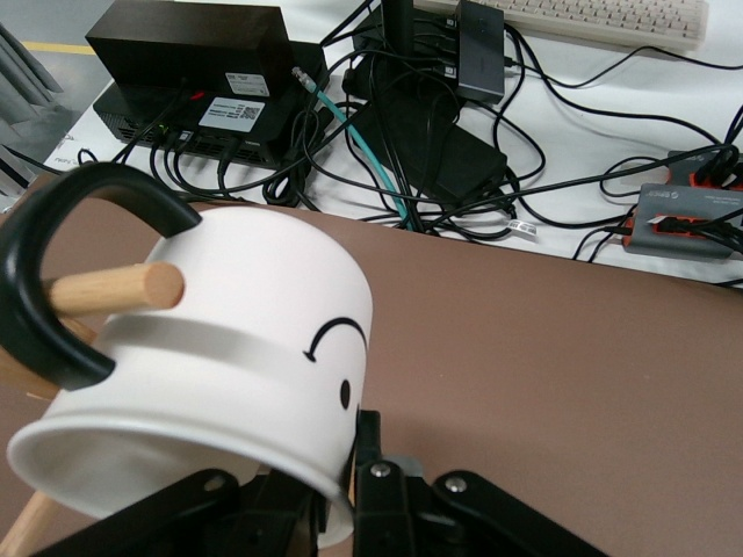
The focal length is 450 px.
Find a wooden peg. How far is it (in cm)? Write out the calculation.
Position in the image: (109, 289)
Edge pixels: (48, 296), (183, 283)
Size in pixels = √((183 - 48)² + (296 - 283)²) = 136 px
True size ≈ 2.7 cm
Distance from the camera = focal length × true size / size in pixels = 450 × 2.7 / 136 = 8.9 cm
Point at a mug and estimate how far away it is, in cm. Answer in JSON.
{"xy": [233, 348], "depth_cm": 11.2}
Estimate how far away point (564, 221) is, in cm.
49.0
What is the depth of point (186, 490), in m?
0.11
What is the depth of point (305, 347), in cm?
12.4
